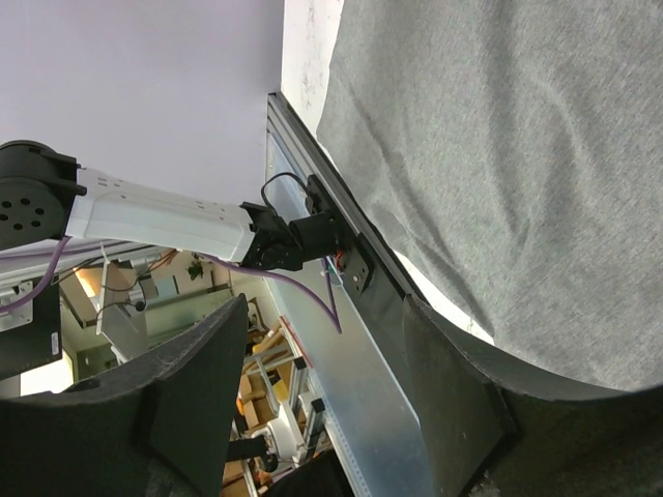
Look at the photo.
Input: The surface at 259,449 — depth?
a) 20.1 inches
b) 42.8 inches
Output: b
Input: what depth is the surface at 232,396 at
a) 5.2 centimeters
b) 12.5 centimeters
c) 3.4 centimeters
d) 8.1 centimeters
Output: b
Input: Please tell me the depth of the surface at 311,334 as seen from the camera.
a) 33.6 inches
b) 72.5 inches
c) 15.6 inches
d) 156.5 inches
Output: a
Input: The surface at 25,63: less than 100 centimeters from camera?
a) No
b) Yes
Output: b
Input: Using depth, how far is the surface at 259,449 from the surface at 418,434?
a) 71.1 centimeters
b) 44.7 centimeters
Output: a
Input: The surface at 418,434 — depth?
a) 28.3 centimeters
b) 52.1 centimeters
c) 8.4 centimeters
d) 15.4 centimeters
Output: b
